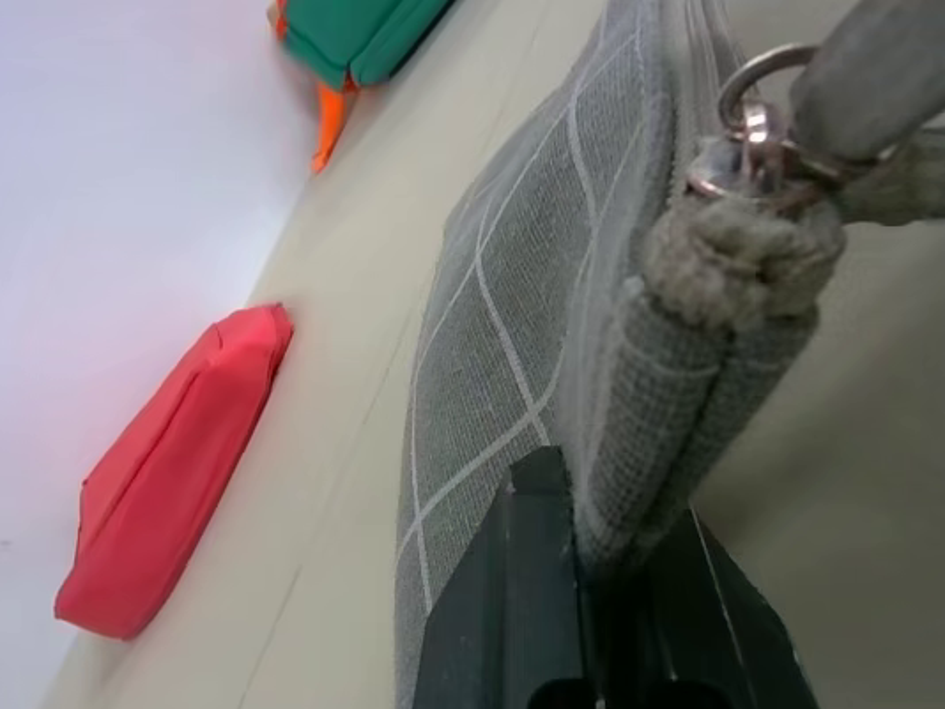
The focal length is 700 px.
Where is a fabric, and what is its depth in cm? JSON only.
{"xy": [154, 487], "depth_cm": 38.9}
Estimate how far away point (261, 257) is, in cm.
68.7
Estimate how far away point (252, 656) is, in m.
0.286
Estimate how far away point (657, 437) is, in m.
0.058
